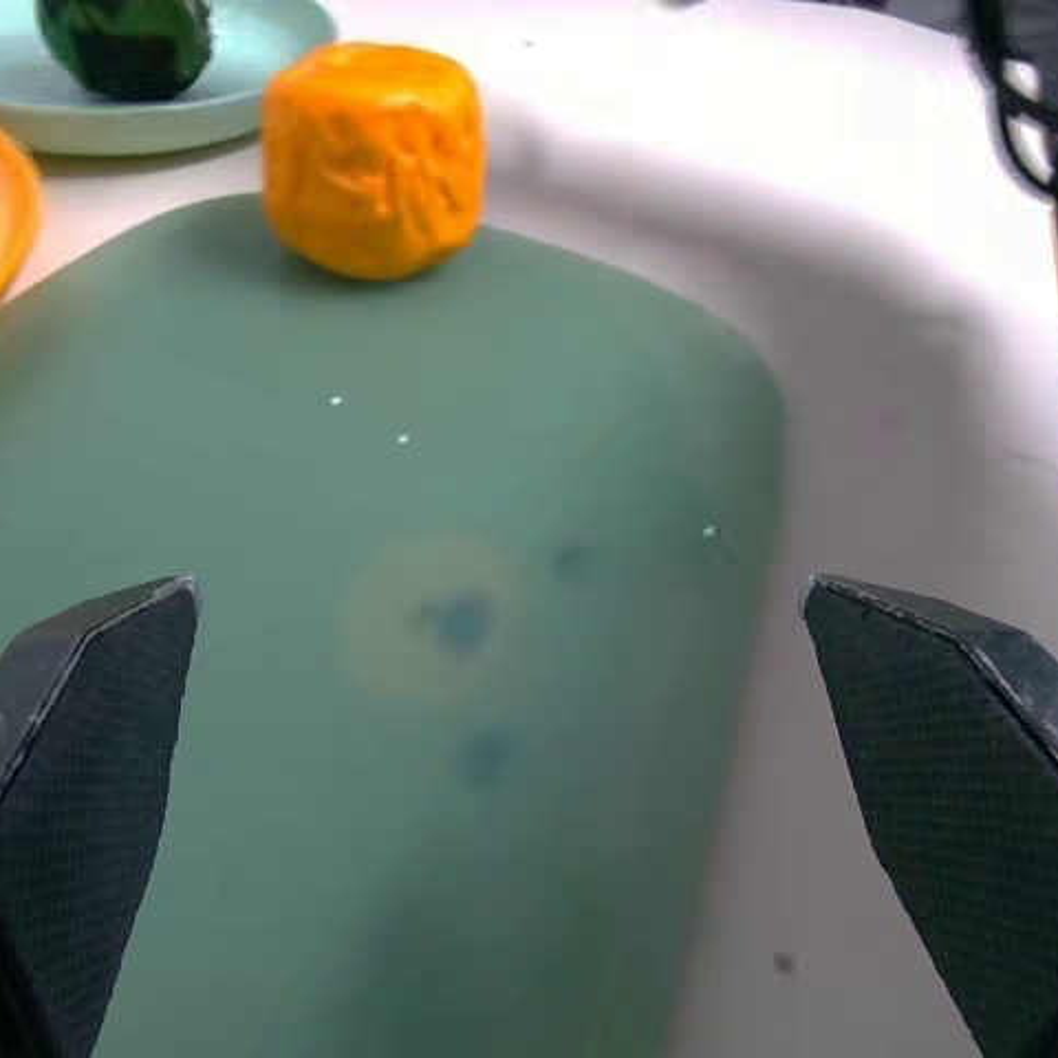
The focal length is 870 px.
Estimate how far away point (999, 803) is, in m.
0.067
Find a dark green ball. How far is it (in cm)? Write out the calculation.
Pixel: (128, 40)
Edges: (51, 51), (210, 51)
Span in the image = 210 - 51 = 159 px
True span ≈ 5.9 cm
Distance = focal length × true span / span in the image = 870 × 5.9 / 159 = 32.3 cm
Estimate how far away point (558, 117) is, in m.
0.384
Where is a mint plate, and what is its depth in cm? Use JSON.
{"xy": [245, 49], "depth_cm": 39.3}
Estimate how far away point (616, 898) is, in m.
0.145
